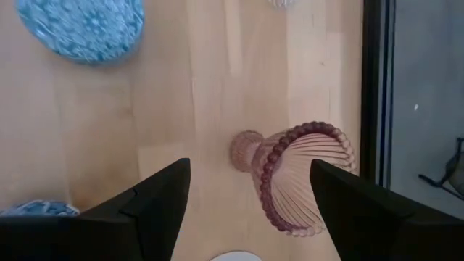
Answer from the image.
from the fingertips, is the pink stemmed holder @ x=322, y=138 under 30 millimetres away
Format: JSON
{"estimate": false}
